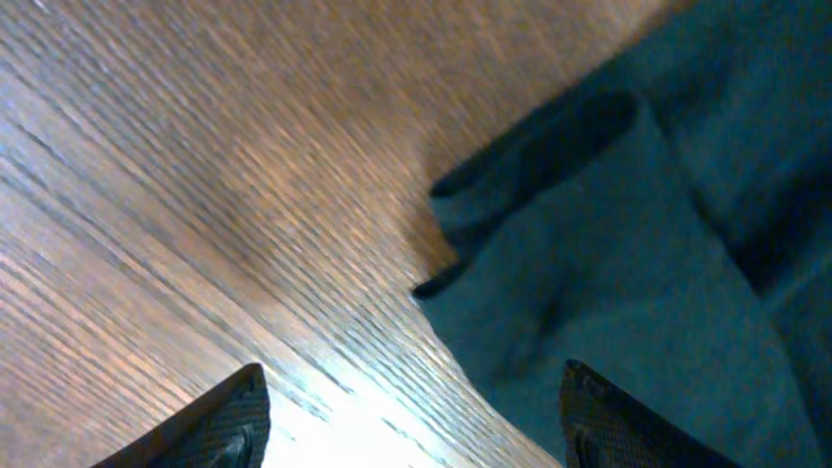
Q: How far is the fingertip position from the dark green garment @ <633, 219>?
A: 7.5 cm.
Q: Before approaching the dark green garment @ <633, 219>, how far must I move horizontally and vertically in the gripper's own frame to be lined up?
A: 6.1 cm right, 2.5 cm up.
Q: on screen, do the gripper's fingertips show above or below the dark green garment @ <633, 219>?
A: Below.
